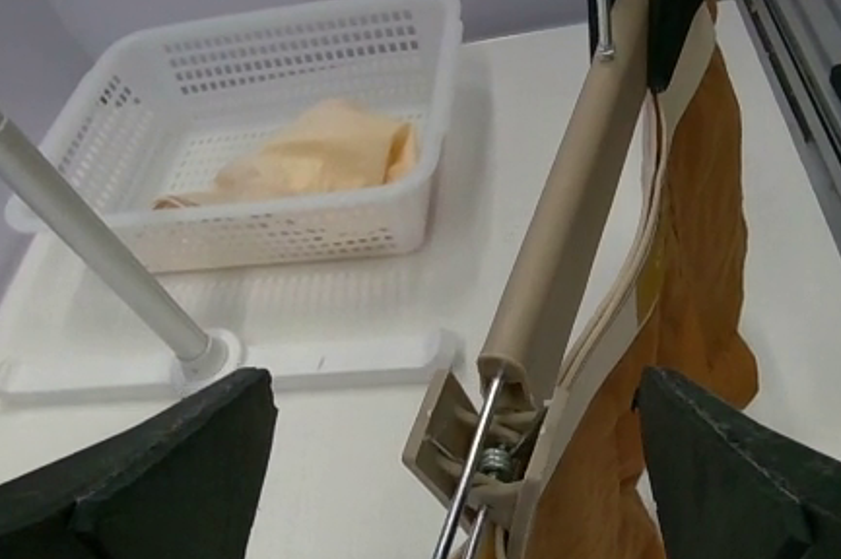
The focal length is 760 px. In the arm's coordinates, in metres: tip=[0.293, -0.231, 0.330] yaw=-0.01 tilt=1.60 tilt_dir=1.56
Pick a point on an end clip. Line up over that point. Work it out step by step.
End clip: pixel (488, 449)
Where the gripper would land: (534, 554)
Gap right in the picture ≈ 0.004 m
Gap up in the picture ≈ -0.008 m, after correcting for the viewing angle (in raw pixels, the point is above the landing spot)
Picture right, in the arm's axes = (cos(yaw), sin(yaw)) = (cos(-0.01), sin(-0.01)) = (1.000, -0.010)
Picture up, in the arm's axes = (-sin(yaw), cos(yaw)) = (0.010, 1.000)
Move = gap right · picture right + gap up · picture up = 0.004 · (1.000, -0.010) + (-0.008) · (0.010, 1.000) = (0.004, -0.008) m
New position = tip + move = (0.293, -0.231) + (0.004, -0.008) = (0.297, -0.239) m
Length of the move = √(0.004² + (-0.008)²) = 0.009 m
Already lined up (within 0.02 m)? 0.009 < 0.02, so yes
